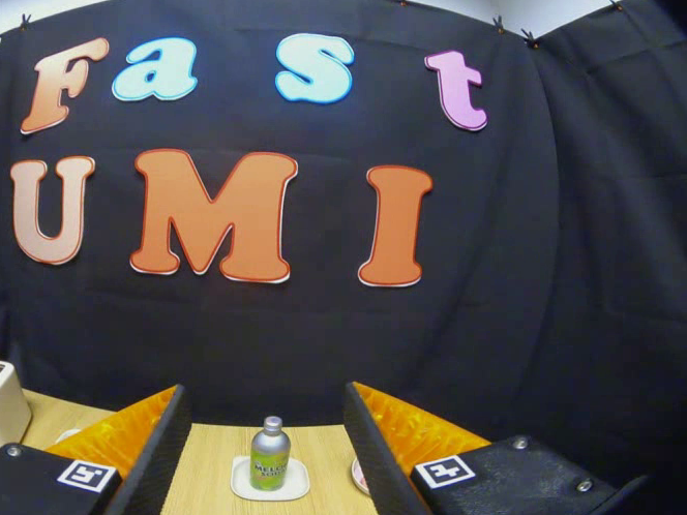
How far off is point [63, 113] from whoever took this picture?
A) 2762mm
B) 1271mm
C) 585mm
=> C)
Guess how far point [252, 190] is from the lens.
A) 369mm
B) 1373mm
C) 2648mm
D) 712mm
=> D)
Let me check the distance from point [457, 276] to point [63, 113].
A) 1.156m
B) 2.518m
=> A)
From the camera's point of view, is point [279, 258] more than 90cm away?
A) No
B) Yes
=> A)
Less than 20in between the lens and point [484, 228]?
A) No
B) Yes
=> A)
